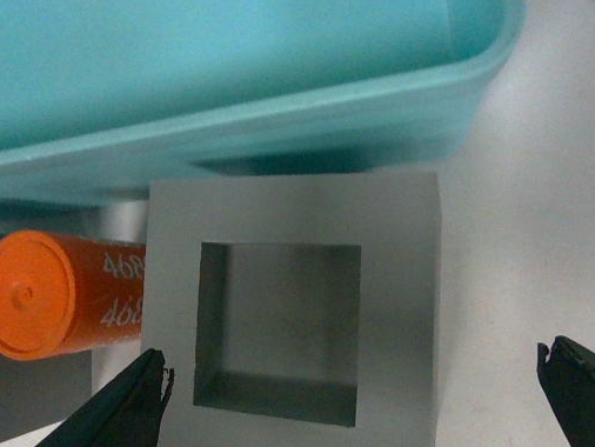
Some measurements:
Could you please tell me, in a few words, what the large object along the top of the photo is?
A teal plastic bin
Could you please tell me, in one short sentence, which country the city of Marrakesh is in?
Marrakesh is in Morocco.
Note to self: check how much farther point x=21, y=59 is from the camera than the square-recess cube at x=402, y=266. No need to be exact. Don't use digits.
One hundred fifty-six millimetres.
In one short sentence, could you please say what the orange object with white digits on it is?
It is a cylinder with a round, flat end.
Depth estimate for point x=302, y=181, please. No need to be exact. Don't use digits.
One hundred thirty-nine millimetres.
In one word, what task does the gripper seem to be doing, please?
Grasping
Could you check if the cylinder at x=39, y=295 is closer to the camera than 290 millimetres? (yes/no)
Yes.
